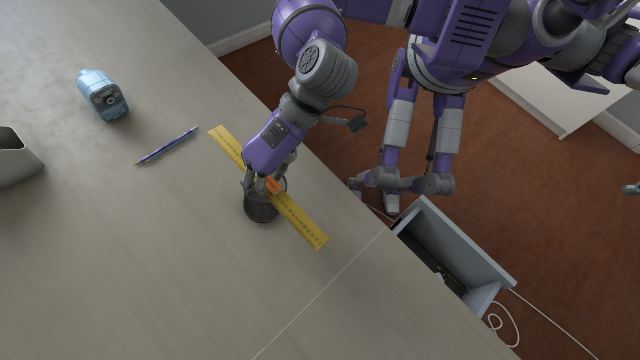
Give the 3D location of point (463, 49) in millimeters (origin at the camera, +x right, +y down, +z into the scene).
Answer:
(275, -250, 619)

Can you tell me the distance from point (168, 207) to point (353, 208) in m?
0.386

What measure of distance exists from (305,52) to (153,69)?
1.752 feet

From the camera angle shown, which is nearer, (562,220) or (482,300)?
(482,300)

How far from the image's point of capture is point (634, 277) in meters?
1.721

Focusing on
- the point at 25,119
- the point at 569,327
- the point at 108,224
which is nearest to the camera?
the point at 108,224

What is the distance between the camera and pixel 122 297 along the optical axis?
553mm

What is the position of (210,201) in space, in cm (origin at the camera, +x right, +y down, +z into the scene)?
(-22.6, 4.4, 66.7)

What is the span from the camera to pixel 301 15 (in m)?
0.465

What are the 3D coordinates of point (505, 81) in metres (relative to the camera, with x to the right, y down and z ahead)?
(1.241, -0.659, 2.163)

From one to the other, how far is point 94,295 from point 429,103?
6.480 feet

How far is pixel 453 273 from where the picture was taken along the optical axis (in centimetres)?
89.3

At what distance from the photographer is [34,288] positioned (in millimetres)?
534

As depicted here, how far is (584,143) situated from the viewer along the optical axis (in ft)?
7.127

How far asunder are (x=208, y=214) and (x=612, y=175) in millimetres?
2540

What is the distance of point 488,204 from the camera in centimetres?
176.0

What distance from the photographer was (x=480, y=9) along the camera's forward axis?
1.894ft

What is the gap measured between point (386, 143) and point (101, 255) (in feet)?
2.815

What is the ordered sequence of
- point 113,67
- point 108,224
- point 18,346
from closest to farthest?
point 18,346 → point 108,224 → point 113,67

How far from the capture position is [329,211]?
710mm

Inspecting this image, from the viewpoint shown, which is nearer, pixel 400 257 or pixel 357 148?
pixel 400 257

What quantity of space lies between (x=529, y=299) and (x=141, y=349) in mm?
1661

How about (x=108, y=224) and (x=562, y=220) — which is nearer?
(x=108, y=224)
